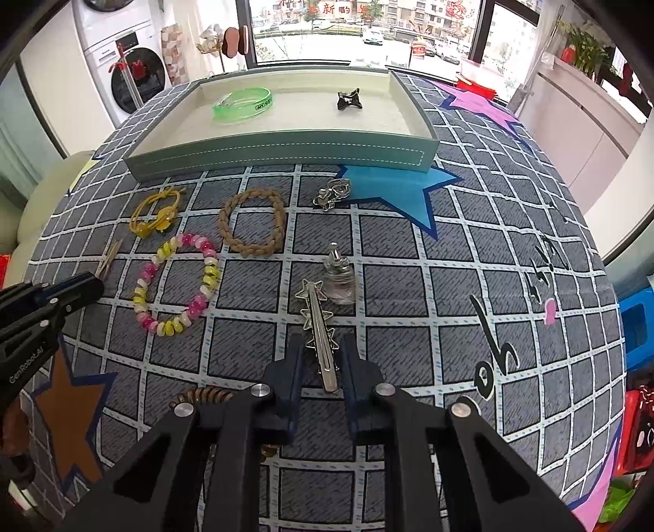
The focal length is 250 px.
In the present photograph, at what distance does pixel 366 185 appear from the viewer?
0.602 ft

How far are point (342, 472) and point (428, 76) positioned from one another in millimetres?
2201

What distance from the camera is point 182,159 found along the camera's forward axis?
18.2 centimetres

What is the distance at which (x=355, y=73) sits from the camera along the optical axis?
26.2cm

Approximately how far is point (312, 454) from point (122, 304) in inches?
6.27

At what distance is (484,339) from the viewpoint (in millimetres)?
128

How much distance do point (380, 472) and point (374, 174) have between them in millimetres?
207

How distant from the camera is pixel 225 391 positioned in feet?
0.39

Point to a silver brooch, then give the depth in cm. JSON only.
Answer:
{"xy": [333, 192], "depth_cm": 17.3}

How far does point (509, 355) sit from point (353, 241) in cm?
12.9

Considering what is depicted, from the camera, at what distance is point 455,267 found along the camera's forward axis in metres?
0.15

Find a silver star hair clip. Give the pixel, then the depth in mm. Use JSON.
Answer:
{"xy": [317, 311], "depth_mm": 129}

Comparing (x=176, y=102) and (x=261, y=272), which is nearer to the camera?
(x=261, y=272)

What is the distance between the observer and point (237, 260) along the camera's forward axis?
154mm

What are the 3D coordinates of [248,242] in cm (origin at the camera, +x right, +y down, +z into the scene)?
(-4.7, -2.4, 16.0)

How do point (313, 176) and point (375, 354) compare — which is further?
point (313, 176)

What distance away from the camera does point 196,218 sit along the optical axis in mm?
172

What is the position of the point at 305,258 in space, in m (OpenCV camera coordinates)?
(-0.009, -0.013, 0.154)

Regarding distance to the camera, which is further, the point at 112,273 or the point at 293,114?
the point at 293,114
